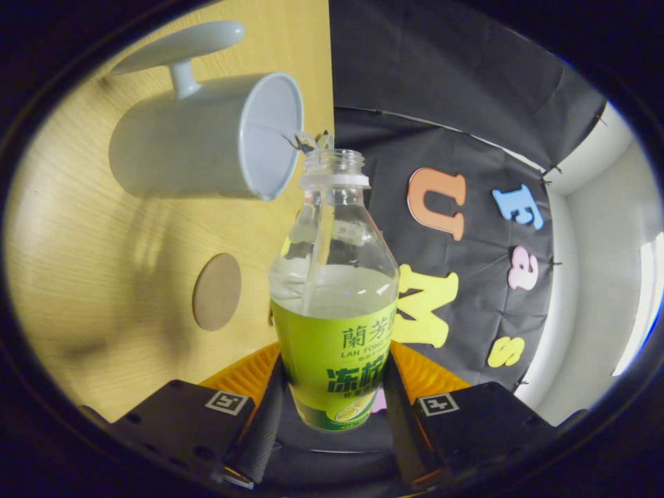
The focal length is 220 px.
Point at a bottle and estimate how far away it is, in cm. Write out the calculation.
Location: (333, 268)
Endpoints: (270, 290), (397, 290)
Size in pixels = 397 - 270 = 127 px
Actual size: about 5.4 cm
Distance from the camera = focal length * actual size / size in pixels = 220 * 5.4 / 127 = 9.4 cm
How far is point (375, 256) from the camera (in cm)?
9.2
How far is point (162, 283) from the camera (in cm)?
16.5
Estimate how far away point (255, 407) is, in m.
0.064
